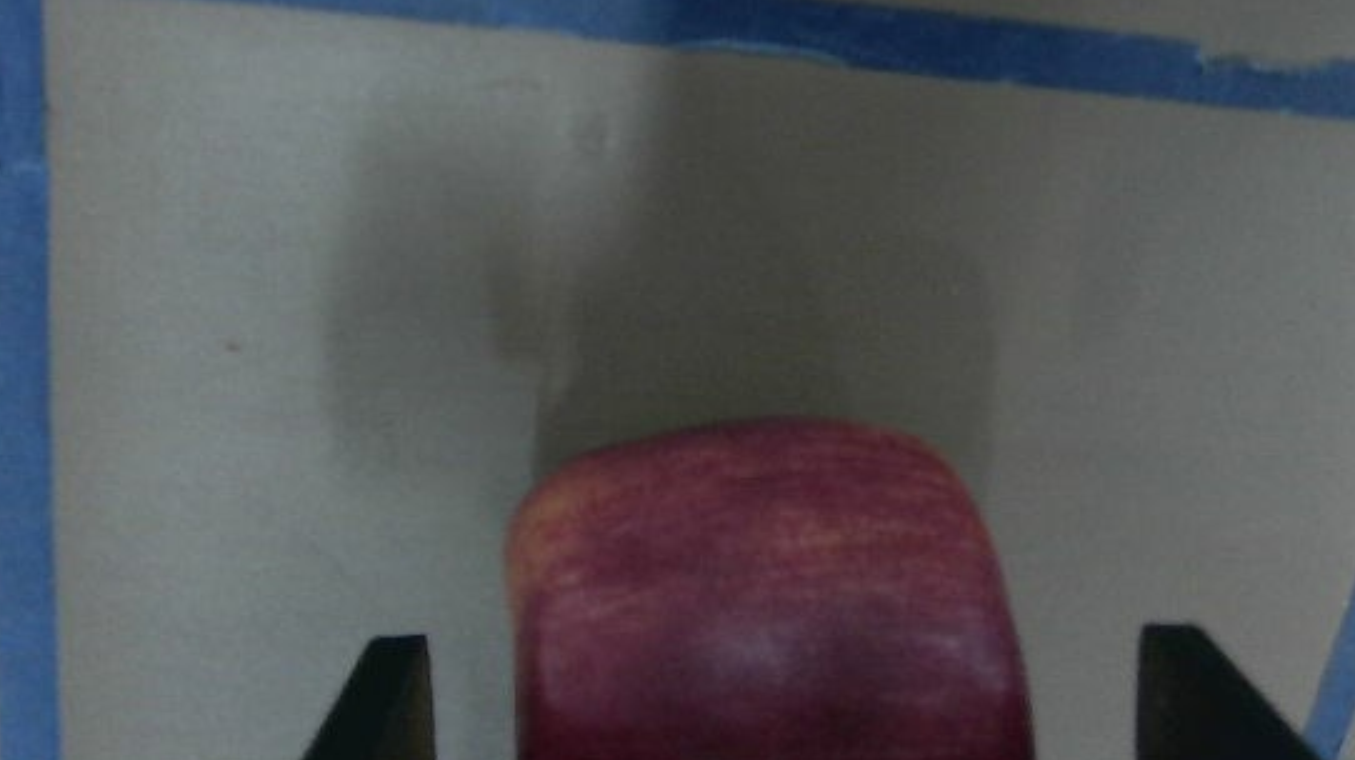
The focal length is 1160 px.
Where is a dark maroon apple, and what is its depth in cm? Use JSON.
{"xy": [766, 646], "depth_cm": 13.7}
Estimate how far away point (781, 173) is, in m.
0.182
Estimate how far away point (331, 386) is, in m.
0.183
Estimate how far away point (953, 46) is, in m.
0.179
